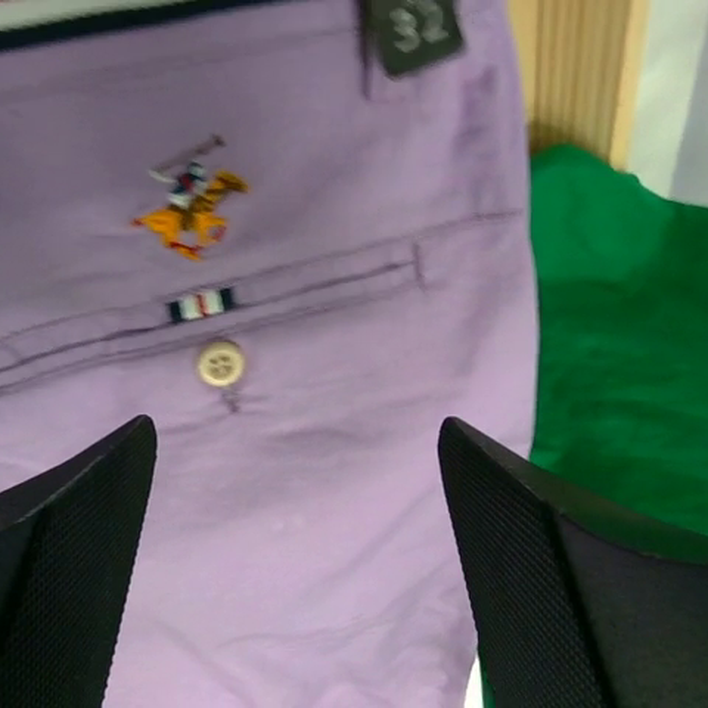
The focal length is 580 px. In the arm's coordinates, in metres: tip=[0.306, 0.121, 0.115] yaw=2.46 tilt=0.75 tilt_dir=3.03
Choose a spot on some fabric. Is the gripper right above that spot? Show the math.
Fabric: pixel (27, 239)
Spot straight below the gripper: (205, 361)
Error right in the picture ≈ -0.040 m
Error up in the picture ≈ 0.043 m
Picture right, in the arm's axes = (cos(yaw), sin(yaw)) = (cos(2.46), sin(2.46)) = (-0.777, 0.630)
Picture up, in the arm's axes = (-sin(yaw), cos(yaw)) = (-0.630, -0.777)
Move = error right · picture right + error up · picture up = -0.040 · (-0.777, 0.630) + 0.043 · (-0.630, -0.777) = (0.004, -0.059) m
Goal = tip + move = (0.306, 0.121) + (0.004, -0.059) = (0.310, 0.062) m
Length of the move = √(0.004² + (-0.059)²) = 0.059 m
Lined up (within 0.02 m)? 0.059 ≥ 0.02, so no
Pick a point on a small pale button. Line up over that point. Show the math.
Small pale button: pixel (223, 357)
Spot straight below the gripper: (205, 361)
Error right in the picture ≈ 0.005 m
Error up in the picture ≈ 0.000 m
Picture right, in the arm's axes = (cos(yaw), sin(yaw)) = (cos(2.46), sin(2.46)) = (-0.777, 0.630)
Picture up, in the arm's axes = (-sin(yaw), cos(yaw)) = (-0.630, -0.777)
Move = error right · picture right + error up · picture up = 0.005 · (-0.777, 0.630) + 0.000 · (-0.630, -0.777) = (-0.004, 0.003) m
Goal = tip + move = (0.306, 0.121) + (-0.004, 0.003) = (0.302, 0.124) m
Length of the move = √((-0.004)² + 0.003²) = 0.005 m
Already lined up (within 0.02 m)? 0.005 < 0.02, so yes
